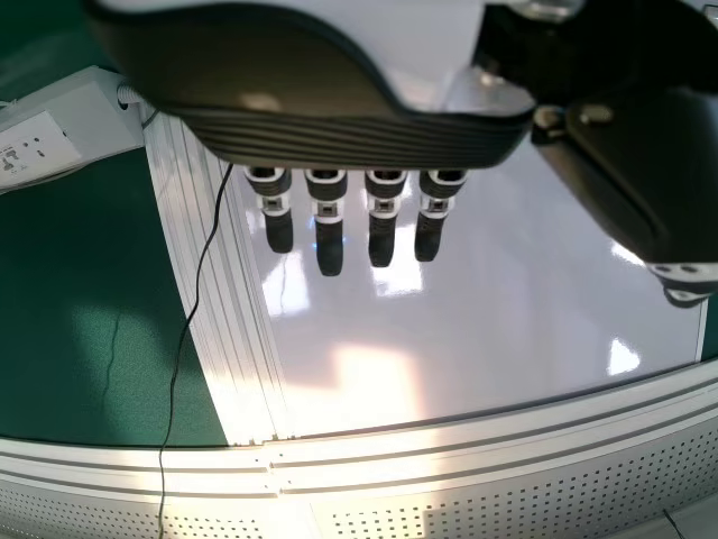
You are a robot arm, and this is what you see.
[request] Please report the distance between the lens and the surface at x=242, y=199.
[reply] 16.2 inches
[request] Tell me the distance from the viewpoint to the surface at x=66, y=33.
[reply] 13.2 inches
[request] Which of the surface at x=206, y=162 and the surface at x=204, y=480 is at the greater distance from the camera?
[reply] the surface at x=204, y=480
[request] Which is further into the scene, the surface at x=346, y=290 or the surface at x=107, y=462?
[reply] the surface at x=107, y=462
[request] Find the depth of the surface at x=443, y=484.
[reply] 19.7 inches
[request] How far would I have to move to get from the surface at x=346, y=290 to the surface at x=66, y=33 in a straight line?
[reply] 15.3 inches
